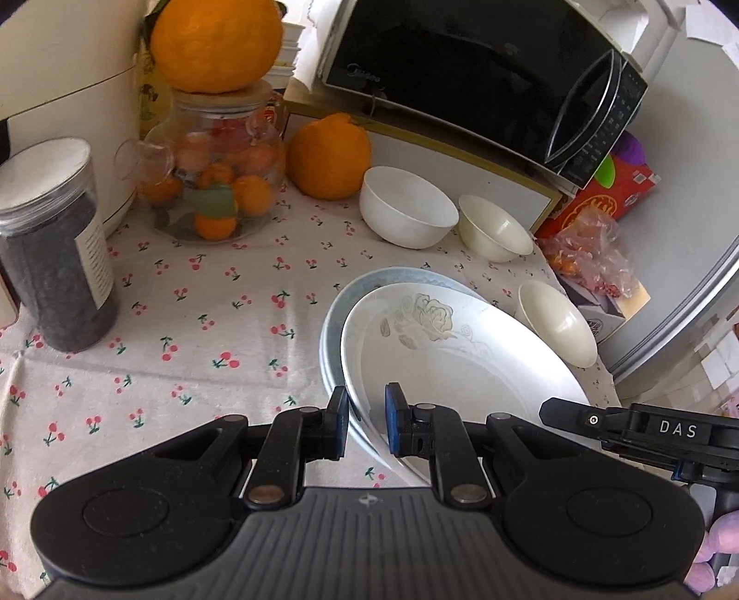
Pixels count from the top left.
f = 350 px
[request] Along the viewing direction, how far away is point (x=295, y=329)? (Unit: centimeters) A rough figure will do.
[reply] Roughly 24 centimeters from the viewpoint.
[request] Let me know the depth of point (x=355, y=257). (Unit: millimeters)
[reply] Its depth is about 316 millimeters.
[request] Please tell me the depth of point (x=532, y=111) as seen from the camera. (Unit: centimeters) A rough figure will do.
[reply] Maybe 35 centimeters.
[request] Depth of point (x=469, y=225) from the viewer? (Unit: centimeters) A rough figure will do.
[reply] Approximately 37 centimeters.
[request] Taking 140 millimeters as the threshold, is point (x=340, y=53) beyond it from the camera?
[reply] Yes.
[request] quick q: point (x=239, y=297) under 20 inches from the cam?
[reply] Yes.
